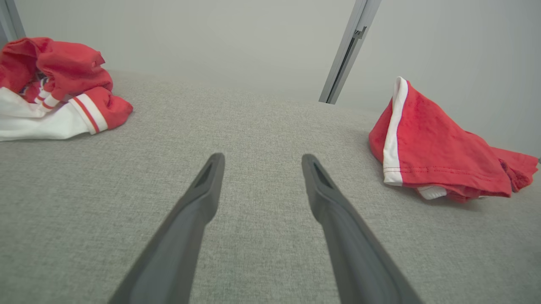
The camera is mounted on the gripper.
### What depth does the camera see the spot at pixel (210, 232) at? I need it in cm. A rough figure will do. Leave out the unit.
16

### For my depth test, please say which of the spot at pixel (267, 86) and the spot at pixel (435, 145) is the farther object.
spot at pixel (267, 86)

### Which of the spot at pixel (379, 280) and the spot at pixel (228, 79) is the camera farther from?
spot at pixel (228, 79)

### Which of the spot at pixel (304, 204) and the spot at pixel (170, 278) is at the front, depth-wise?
spot at pixel (170, 278)

